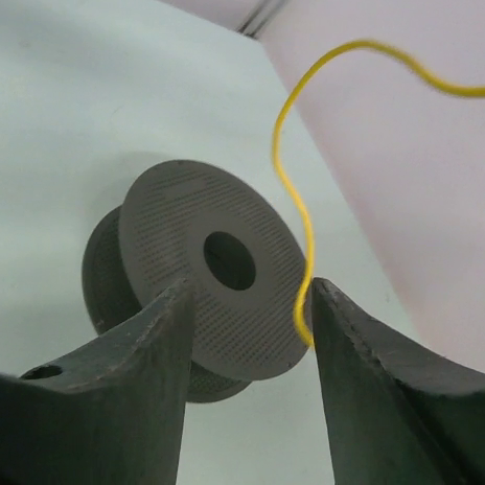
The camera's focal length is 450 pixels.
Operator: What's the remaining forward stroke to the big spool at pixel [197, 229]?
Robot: Approximately 152 millimeters.
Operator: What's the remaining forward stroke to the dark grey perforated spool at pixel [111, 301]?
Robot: Approximately 97 millimeters.
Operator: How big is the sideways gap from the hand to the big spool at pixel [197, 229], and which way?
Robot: 46 millimeters to the left to line up with the big spool at pixel [197, 229].
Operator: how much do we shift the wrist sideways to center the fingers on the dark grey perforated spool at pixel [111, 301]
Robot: Looks like 109 millimeters to the left.
